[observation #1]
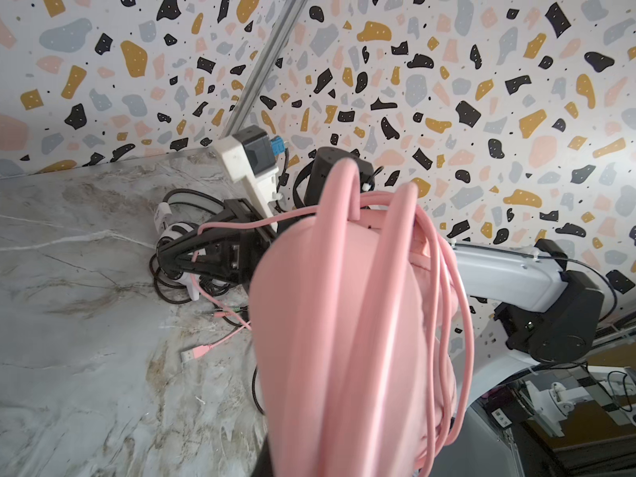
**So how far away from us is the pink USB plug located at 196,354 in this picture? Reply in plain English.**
0.402 metres, roughly.

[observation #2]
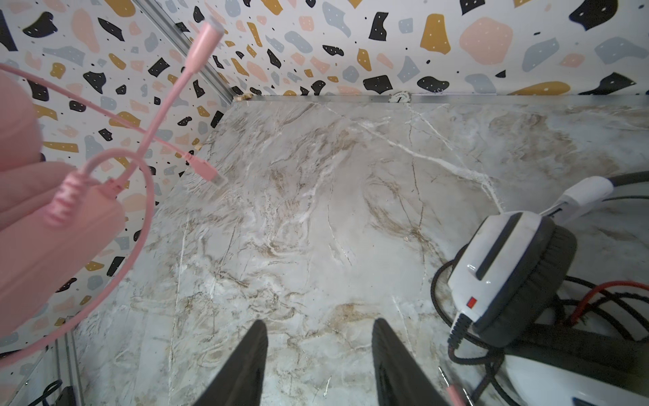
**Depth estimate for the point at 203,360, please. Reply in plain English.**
Roughly 0.343 metres.

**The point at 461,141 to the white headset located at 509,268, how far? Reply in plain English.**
Straight line: 0.209 metres.

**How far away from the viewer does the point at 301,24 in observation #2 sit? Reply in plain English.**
About 0.410 metres.

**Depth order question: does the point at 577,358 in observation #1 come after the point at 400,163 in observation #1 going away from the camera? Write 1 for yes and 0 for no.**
0

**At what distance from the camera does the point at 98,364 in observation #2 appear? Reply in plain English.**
Close to 0.454 metres.

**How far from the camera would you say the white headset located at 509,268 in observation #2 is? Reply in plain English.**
The white headset located at 509,268 in observation #2 sits about 0.150 metres away.

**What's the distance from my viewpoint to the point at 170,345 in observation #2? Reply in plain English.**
The depth is 0.387 metres.

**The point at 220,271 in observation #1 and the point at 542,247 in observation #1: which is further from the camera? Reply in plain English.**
The point at 542,247 in observation #1 is further.

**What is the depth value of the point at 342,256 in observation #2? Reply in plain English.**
It's 0.314 metres away.

